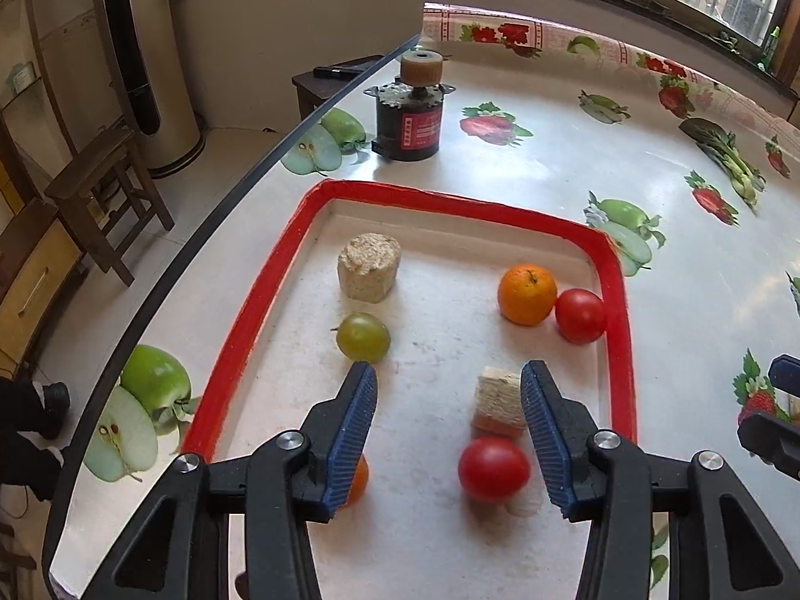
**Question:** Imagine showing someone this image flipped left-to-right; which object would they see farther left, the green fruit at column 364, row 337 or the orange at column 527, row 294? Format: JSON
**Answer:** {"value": "the orange"}

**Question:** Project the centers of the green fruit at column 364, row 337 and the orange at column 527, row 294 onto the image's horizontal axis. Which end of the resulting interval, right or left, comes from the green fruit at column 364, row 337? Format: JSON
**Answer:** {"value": "left"}

